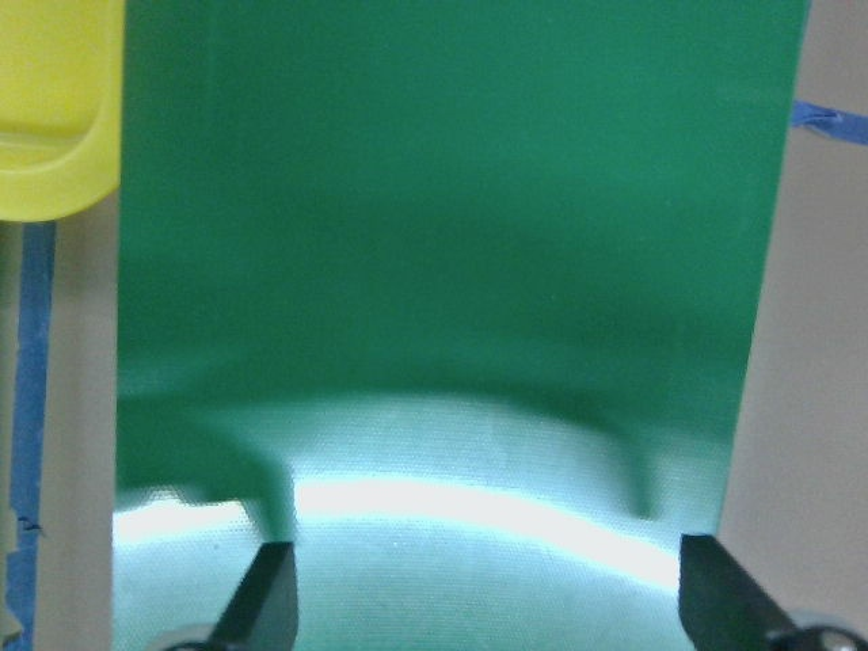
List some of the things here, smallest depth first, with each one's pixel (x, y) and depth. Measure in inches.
- green mat: [452, 305]; 5.8 in
- yellow plastic container: [61, 60]; 7.5 in
- blue tape: [37, 265]; 7.8 in
- blue tape: [836, 124]; 8.7 in

